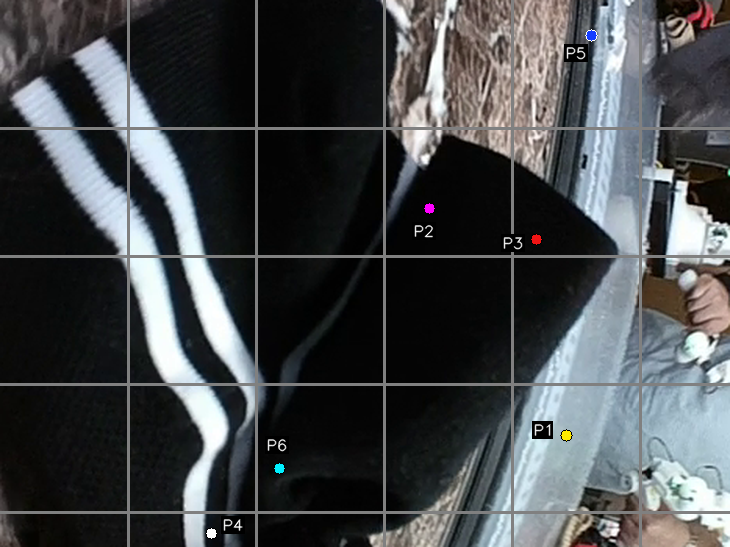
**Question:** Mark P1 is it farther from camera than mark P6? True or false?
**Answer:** true

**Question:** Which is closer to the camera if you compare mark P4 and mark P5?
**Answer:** mark P4

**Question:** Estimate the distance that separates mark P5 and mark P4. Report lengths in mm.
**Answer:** 269mm

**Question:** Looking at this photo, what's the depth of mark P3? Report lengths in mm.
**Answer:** 78mm

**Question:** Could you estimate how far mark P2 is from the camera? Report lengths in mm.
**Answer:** 85mm

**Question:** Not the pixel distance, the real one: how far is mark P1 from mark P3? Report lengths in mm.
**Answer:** 313mm

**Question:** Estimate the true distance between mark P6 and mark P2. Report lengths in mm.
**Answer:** 47mm

